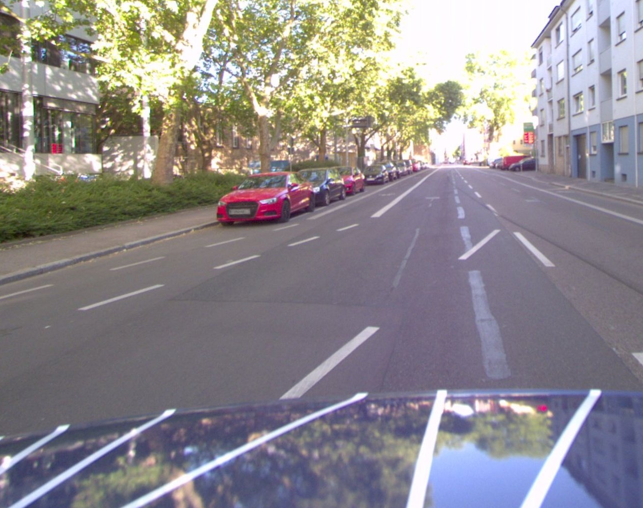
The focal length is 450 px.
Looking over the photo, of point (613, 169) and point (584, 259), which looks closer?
point (584, 259)

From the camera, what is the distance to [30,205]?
12552mm

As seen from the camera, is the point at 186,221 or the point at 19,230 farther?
the point at 186,221

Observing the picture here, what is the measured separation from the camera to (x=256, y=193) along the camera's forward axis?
43.8 ft

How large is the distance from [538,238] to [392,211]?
6.75 m

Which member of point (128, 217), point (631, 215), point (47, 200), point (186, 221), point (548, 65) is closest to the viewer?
point (631, 215)

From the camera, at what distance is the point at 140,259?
1037cm

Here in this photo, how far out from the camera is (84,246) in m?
11.6

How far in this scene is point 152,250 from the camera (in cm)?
1137

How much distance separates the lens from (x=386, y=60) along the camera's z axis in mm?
29123

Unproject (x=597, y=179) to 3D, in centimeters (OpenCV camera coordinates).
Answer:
(1601, -403, 2311)

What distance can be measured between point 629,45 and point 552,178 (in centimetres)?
1437

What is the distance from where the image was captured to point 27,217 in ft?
38.2

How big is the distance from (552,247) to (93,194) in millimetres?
12341

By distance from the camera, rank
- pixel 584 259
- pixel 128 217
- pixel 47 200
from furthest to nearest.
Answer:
pixel 128 217 → pixel 47 200 → pixel 584 259

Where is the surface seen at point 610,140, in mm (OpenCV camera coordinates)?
(15403, -5741, 20765)

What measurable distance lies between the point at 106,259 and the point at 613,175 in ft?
78.2

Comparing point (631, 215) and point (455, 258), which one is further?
point (631, 215)

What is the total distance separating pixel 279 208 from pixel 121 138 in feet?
109

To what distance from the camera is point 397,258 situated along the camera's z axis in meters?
7.91

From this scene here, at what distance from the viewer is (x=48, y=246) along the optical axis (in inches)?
465

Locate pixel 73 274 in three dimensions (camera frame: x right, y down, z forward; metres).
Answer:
(-4.00, 0.21, 9.46)

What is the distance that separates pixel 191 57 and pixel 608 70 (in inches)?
786
